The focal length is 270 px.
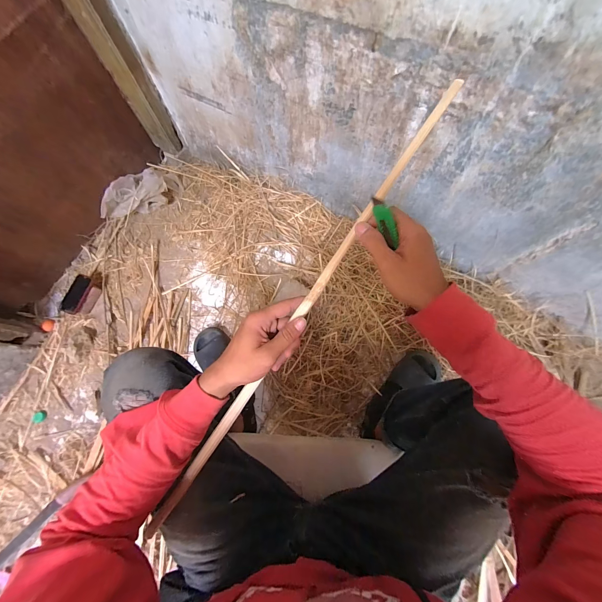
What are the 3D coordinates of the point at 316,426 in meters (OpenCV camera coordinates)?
(0.045, 0.373, 0.801)

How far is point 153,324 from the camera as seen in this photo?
91.4 centimetres

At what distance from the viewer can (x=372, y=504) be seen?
0.438m

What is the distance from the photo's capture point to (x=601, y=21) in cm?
34.6

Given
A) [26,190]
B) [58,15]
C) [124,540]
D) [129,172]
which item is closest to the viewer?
[124,540]

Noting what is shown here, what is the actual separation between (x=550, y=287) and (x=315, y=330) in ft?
2.268

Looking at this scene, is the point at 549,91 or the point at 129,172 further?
the point at 129,172

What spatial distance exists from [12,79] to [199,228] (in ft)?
1.819

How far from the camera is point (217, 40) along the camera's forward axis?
24.57 inches

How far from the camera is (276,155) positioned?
0.865 m

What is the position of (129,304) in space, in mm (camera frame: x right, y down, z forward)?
(-605, 12, 949)

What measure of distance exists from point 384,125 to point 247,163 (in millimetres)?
546

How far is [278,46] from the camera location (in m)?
0.570

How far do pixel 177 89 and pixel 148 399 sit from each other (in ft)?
3.073

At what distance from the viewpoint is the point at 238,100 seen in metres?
0.742

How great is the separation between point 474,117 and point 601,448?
0.548 m

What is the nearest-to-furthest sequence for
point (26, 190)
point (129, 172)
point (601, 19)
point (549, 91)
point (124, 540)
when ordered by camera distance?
1. point (124, 540)
2. point (601, 19)
3. point (549, 91)
4. point (26, 190)
5. point (129, 172)

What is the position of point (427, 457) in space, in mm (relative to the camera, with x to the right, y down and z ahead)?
(192, 239, 409)

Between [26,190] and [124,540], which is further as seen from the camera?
[26,190]

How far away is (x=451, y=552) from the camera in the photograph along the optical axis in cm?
36.1

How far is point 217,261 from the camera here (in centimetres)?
97.8

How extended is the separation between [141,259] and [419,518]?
1072 millimetres

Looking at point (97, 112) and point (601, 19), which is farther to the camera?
point (97, 112)
